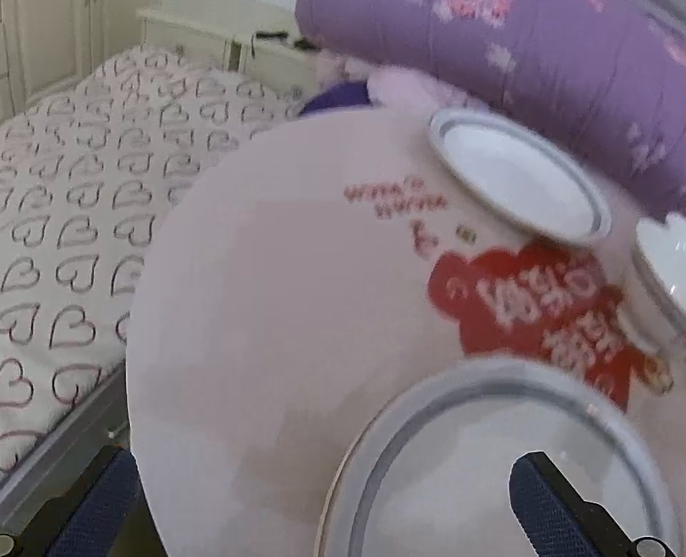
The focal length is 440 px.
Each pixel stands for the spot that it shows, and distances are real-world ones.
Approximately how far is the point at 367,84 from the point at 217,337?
27.19 inches

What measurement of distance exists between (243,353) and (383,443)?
93mm

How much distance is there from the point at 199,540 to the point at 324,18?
793 millimetres

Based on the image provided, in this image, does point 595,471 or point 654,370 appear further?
point 654,370

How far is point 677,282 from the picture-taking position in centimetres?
34.4

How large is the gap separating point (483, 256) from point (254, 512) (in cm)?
25.2

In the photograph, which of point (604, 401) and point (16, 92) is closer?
point (604, 401)

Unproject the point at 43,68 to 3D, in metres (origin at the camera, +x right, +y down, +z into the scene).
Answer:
(-1.046, -0.795, 1.267)

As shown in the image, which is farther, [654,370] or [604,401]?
[654,370]

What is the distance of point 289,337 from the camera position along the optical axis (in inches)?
9.86

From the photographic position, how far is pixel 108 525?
8.3cm

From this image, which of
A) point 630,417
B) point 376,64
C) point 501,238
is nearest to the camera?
point 630,417

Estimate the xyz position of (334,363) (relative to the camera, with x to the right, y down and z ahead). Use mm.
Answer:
(-5, 46, 246)

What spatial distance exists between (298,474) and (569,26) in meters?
0.717

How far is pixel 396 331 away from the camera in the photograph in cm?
27.2

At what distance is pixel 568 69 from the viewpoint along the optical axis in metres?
0.584

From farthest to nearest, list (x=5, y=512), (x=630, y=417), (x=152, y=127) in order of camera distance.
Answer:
(x=152, y=127)
(x=5, y=512)
(x=630, y=417)

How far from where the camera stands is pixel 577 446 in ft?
0.735

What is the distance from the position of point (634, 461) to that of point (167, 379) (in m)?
0.264

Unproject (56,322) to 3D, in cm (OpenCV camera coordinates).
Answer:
(-47.4, 6.1, 65.6)

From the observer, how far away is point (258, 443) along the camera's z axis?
20.4cm

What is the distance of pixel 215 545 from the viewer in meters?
0.166

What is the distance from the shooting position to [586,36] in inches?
22.27
